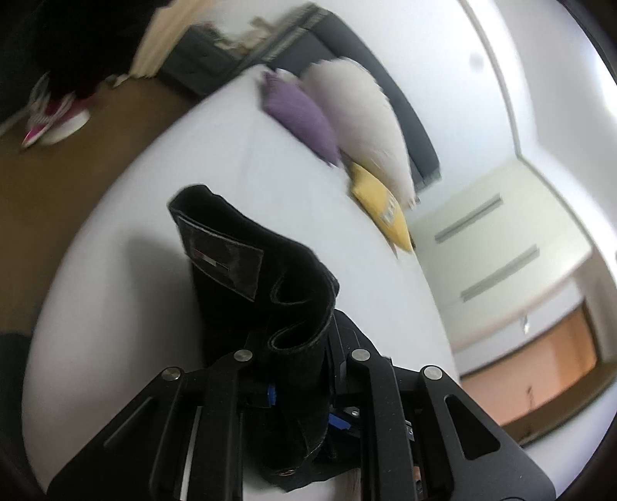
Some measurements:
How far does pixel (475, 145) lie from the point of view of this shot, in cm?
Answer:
Looks like 216 cm.
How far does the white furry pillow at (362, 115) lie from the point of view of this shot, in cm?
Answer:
Looks like 118 cm.
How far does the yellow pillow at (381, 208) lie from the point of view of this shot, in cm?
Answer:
Looks like 105 cm.
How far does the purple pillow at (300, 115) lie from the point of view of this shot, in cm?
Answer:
Looks like 82 cm.
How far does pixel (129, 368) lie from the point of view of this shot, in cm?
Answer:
Looks like 14 cm.
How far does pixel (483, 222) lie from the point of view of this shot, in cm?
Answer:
Looks like 243 cm.
